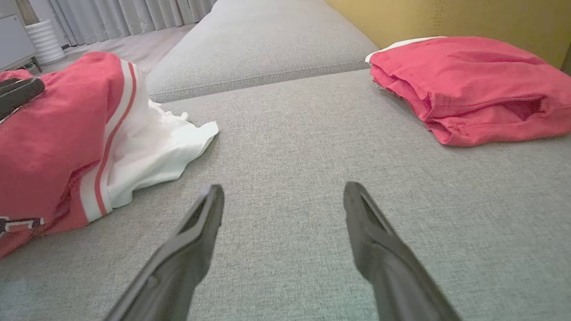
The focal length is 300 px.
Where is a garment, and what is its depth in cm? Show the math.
Pixel: (89, 144)
Edge pixels: (42, 93), (104, 214)
Span in the image = √((104 − 42)² + (214 − 93)²) = 136 px
Real span ≈ 9.3 cm
Distance = focal length × real span / span in the image = 300 × 9.3 / 136 = 20.5 cm
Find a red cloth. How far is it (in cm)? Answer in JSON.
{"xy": [487, 94], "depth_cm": 24.8}
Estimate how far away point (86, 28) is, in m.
3.37
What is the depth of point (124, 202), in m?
0.23
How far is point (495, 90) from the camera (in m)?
0.25
